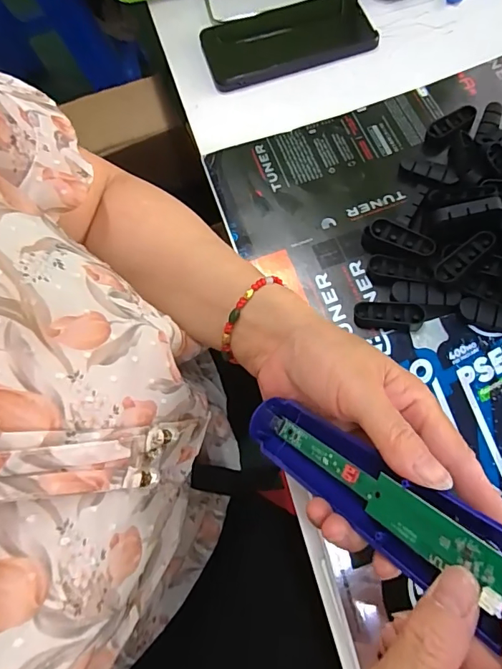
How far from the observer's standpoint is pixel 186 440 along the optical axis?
0.288m

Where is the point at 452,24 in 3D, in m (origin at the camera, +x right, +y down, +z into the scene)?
(0.192, -0.298, 0.380)

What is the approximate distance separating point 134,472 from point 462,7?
48.6 centimetres

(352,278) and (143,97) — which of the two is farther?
(143,97)

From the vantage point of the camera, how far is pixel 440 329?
0.300 meters

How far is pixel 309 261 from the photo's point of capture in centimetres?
33.2

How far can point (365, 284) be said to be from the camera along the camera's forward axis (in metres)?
0.319

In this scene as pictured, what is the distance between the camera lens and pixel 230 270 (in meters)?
0.291

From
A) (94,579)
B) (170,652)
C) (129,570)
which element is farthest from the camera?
(170,652)

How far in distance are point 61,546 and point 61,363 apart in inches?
2.82

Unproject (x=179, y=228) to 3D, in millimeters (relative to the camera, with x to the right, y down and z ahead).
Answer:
(-47, -76, 317)

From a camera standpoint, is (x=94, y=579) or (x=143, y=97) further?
(x=143, y=97)

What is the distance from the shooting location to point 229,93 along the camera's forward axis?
398mm

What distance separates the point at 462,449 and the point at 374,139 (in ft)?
0.878

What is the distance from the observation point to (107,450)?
21.9cm

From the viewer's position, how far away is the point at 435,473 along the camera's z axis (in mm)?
197

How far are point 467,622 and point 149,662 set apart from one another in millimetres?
354

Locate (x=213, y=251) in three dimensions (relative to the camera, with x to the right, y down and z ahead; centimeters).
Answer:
(-2.3, -5.7, 30.2)

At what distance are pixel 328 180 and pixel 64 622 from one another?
0.312 metres

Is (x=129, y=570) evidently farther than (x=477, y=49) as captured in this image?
No

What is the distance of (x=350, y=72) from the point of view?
0.388 meters

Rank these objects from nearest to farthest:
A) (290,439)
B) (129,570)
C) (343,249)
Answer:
1. (129,570)
2. (290,439)
3. (343,249)

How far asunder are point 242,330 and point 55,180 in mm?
141
